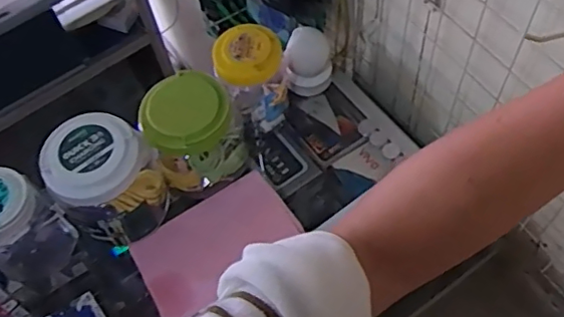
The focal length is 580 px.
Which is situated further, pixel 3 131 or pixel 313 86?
pixel 3 131

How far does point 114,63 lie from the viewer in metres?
1.671

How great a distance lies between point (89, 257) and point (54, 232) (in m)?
0.072

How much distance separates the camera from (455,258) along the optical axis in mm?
319

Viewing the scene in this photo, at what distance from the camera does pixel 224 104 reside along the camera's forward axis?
0.741 m

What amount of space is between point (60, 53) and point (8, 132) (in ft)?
0.886

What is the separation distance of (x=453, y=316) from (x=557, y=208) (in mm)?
280

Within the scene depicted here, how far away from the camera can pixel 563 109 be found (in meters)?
0.263

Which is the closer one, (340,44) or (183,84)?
(183,84)

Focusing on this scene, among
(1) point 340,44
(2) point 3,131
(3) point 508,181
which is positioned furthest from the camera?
(2) point 3,131

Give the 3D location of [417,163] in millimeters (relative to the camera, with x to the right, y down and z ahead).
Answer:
(73, 2, 311)

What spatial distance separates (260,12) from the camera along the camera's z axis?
3.142 feet

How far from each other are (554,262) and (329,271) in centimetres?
63.4

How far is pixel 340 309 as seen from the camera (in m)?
0.278

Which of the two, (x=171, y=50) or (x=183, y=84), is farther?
(x=171, y=50)

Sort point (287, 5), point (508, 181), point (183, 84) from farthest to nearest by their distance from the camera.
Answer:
point (287, 5) > point (183, 84) > point (508, 181)

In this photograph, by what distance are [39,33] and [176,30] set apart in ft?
1.321

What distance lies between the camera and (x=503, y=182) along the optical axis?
283mm

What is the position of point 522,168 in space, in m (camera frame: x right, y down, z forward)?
(0.116, 0.005, 0.278)

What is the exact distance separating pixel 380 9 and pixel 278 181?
300 millimetres

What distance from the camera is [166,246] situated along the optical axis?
813 millimetres

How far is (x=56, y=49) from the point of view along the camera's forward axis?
4.923 ft

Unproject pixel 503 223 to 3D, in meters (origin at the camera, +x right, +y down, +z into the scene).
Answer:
(0.117, 0.034, 0.305)
